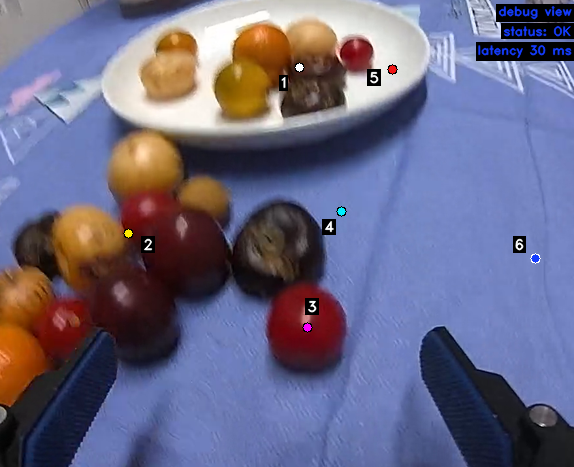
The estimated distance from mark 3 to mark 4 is 3.3 inches.
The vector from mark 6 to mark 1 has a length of 7.6 inches.
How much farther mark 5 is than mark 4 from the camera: 2.9 inches.
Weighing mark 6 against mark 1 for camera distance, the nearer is mark 6.
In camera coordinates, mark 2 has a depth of 7.6 inches.
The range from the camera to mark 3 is 5.7 inches.
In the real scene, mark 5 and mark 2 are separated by 8.9 inches, point to point.
